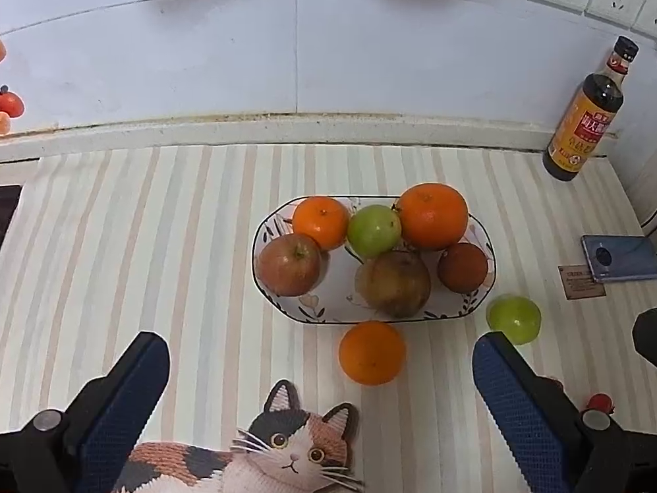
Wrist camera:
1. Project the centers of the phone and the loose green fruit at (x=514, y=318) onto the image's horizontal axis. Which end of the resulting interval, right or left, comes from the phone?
Right.
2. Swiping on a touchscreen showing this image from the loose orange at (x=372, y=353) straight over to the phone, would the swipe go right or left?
Right.
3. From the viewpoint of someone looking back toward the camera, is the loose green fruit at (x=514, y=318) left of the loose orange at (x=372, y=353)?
Yes.
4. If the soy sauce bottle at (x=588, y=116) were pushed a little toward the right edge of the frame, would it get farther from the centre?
Yes.
